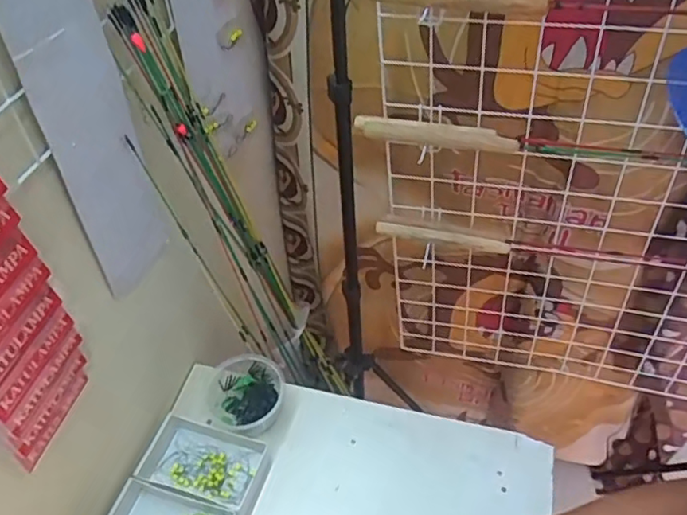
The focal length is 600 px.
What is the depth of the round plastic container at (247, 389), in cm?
79.0
